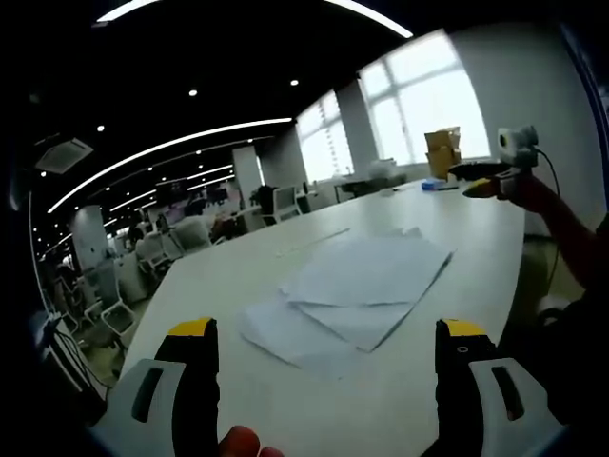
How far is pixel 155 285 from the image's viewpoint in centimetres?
244.5

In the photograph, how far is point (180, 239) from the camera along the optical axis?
2.014 meters

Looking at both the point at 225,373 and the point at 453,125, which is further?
the point at 453,125

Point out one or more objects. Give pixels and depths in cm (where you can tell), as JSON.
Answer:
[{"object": "cardboard box", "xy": [443, 152], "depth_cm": 132.6}, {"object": "papers", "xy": [351, 290], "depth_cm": 33.6}, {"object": "windows", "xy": [419, 105]}, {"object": "white worktop", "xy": [219, 281], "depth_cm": 50.3}]

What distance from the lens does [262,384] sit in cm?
17.4

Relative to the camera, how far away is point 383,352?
193 mm

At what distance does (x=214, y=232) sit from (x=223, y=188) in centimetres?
365.9

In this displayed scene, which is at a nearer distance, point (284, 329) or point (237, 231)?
point (284, 329)

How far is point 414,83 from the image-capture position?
1.933 m

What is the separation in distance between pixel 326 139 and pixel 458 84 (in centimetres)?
285.2

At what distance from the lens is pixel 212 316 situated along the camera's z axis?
331 millimetres

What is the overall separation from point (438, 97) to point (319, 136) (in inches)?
108.79

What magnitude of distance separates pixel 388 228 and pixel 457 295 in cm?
41.0

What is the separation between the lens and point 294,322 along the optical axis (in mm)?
285

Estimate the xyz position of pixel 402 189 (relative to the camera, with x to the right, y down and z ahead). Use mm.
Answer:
(619, -305, 1455)

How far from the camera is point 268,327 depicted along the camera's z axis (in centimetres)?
27.8

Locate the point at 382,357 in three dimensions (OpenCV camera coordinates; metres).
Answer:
(0.066, 0.145, 0.187)

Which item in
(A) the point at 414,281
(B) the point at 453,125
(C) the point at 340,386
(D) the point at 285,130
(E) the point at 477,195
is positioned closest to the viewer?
(C) the point at 340,386
